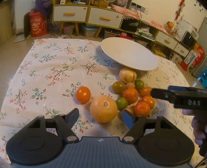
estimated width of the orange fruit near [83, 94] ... 31 mm
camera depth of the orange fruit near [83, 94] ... 184 mm
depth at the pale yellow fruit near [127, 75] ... 240 mm
